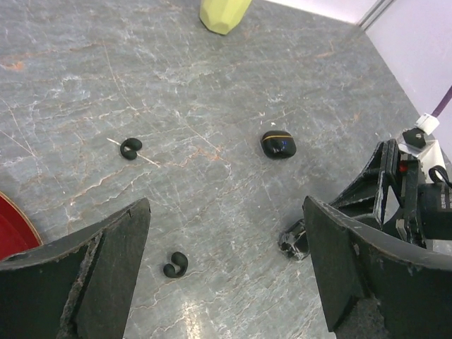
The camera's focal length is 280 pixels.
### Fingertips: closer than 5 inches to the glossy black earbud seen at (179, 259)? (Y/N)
N

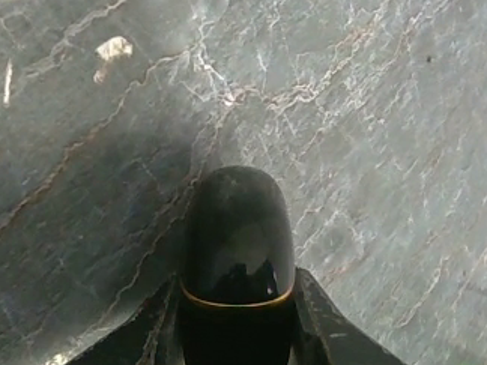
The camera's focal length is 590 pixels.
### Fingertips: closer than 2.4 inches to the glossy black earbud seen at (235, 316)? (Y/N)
Y

